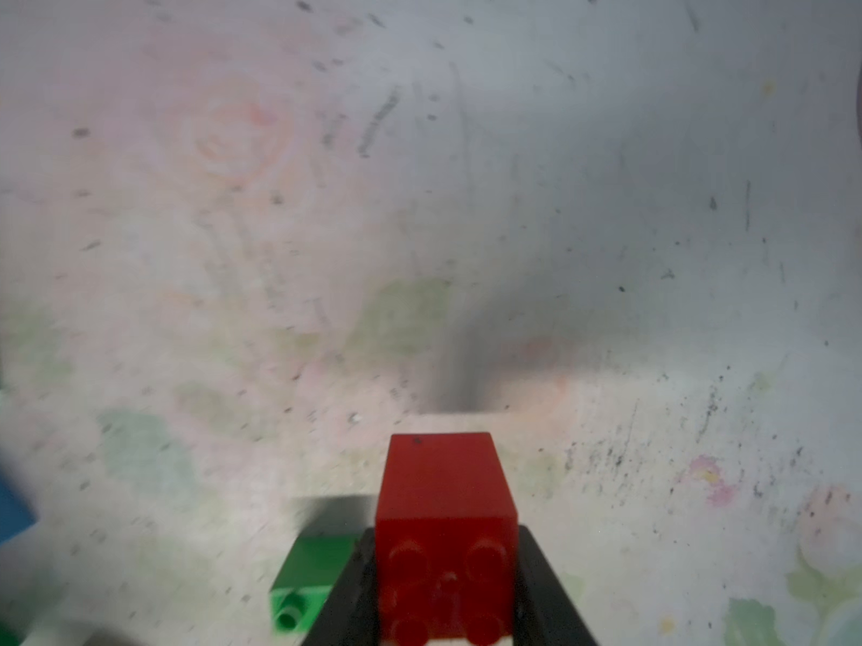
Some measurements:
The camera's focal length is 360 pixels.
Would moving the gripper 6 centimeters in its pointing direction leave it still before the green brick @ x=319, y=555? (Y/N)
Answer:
N
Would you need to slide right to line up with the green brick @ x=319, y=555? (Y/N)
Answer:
N
